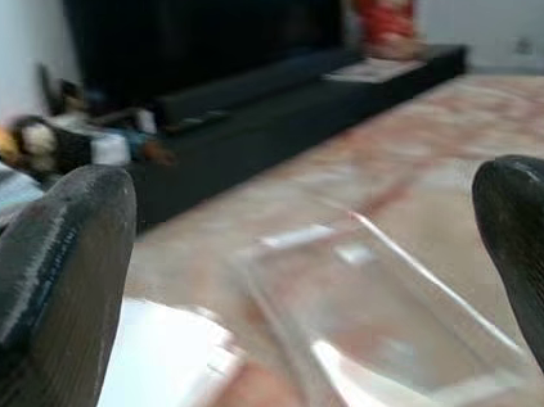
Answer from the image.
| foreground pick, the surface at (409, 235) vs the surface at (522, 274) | the surface at (522, 274) |
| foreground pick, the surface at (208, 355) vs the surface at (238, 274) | the surface at (208, 355) |
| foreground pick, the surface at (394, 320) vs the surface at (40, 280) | the surface at (40, 280) |
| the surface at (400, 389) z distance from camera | 259 mm |
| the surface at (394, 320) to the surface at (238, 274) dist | 118 mm |
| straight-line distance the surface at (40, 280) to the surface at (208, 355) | 230 mm |
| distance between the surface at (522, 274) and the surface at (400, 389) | 193 mm |
